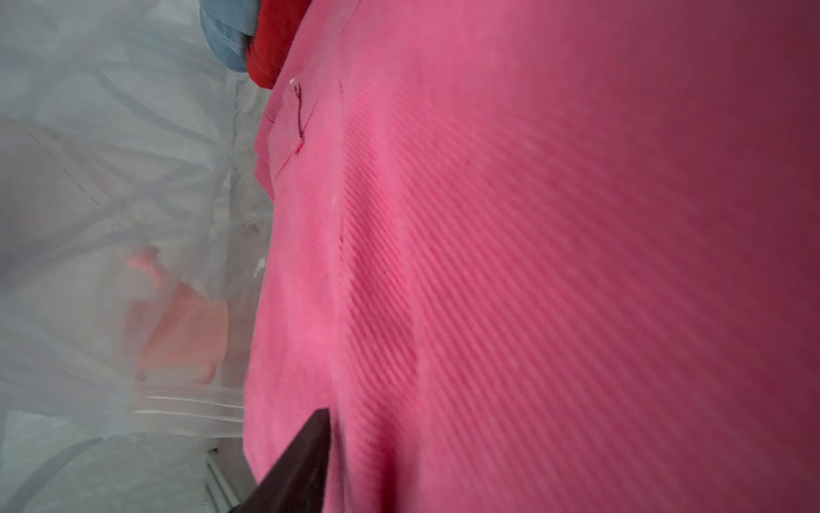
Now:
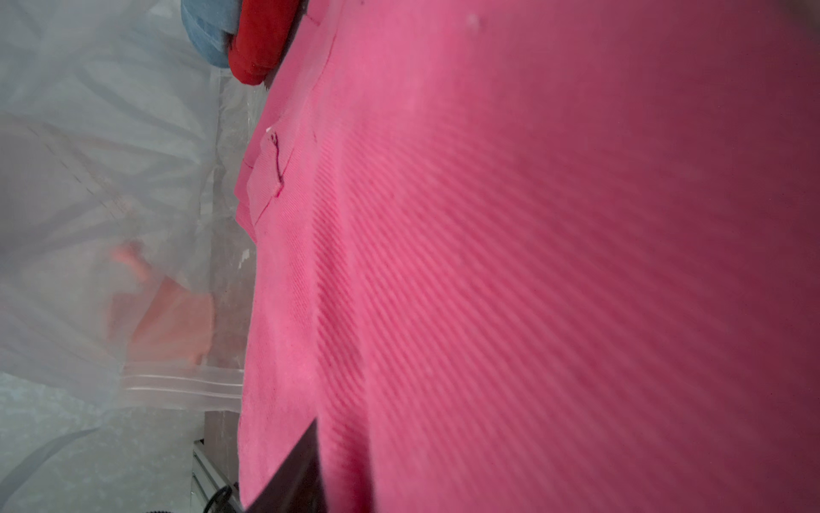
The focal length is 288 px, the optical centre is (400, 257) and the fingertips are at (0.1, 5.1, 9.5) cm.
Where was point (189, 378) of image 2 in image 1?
[200, 399]
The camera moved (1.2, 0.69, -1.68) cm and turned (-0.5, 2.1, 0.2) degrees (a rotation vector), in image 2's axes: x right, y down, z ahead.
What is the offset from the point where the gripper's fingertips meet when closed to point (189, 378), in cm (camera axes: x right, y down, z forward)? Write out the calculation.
In image 1: (200, 399)
Lens distortion: small
Corrected for the turn = (200, 399) rotated by (0.5, -2.1, -0.2) degrees = (185, 400)
Shift in y = 400 − 378 = 22 px
Pixels from centre = 400 − 257 = 143 px
Depth = (focal length × move down − pixels from centre × move ahead) / shift = (288 × 0.69 − 143 × (-1.68)) / 22 = (198.72 − (-240.24)) / 22 = 438.96 / 22 = 20.0 cm
Right of the camera ≈ -14.6 cm
Down from the camera ≈ 7.8 cm
Offset = (right, down, depth) − fingertips = (-14.6, 7.8, 20.0) − (0.1, 5.1, 9.5) = (-14.7, 2.7, 10.5) cm
If I closed now, would that point be between the fingertips? no
